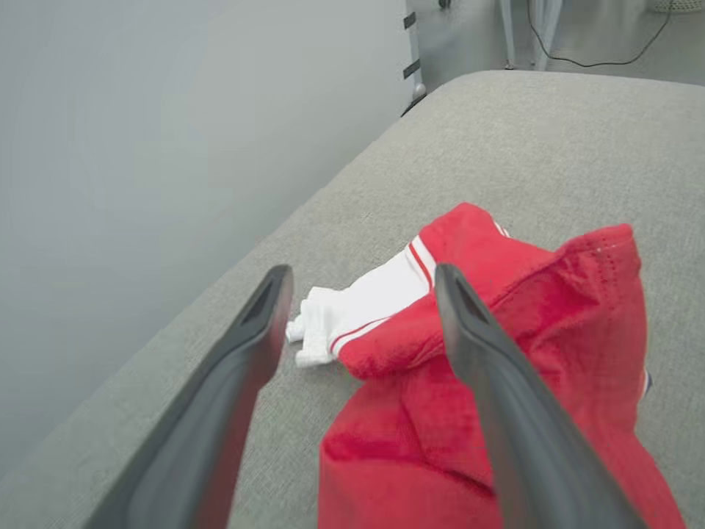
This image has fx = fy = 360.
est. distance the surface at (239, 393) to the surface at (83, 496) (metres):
0.249
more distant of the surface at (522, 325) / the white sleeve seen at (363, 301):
white sleeve seen at (363, 301)
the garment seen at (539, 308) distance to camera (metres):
0.157
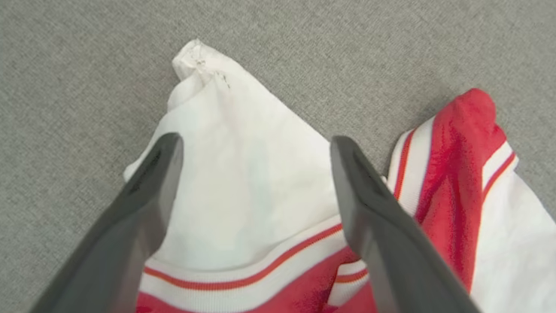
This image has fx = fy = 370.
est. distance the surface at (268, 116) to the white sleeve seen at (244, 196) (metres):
0.038
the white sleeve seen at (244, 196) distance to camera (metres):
0.166
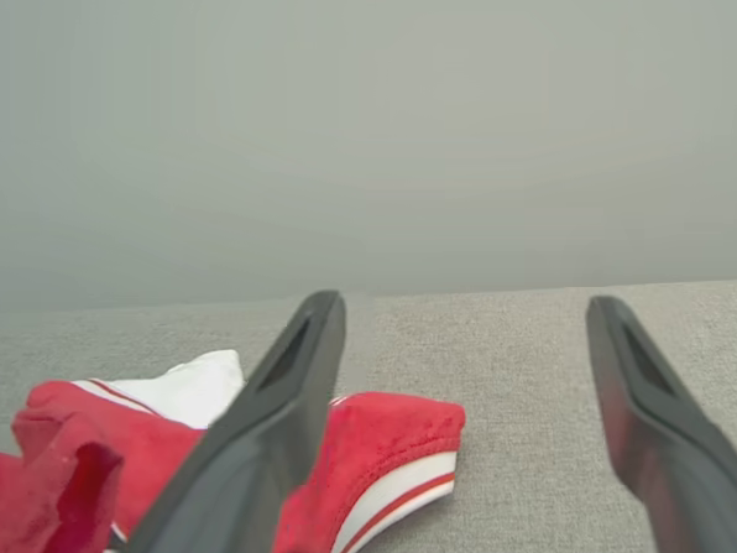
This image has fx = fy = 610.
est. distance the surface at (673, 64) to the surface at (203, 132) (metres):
0.474
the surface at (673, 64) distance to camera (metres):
0.534
